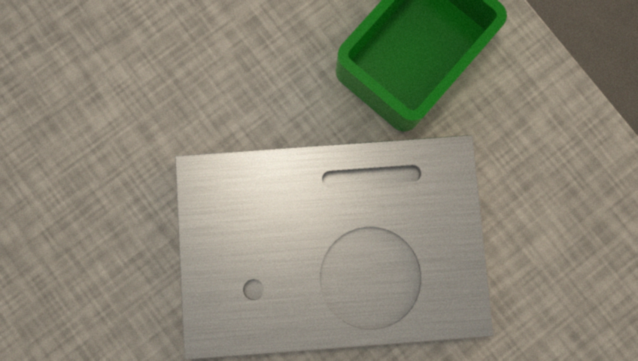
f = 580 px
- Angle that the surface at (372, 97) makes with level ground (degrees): 90°
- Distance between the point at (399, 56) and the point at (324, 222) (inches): 3.6 inches
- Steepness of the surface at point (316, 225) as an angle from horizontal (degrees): 0°
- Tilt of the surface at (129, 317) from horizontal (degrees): 0°
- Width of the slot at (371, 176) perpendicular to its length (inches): 0.3 inches
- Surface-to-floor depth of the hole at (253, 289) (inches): 0.2 inches
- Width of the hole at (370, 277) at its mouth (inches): 1.9 inches
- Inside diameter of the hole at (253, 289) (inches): 0.4 inches
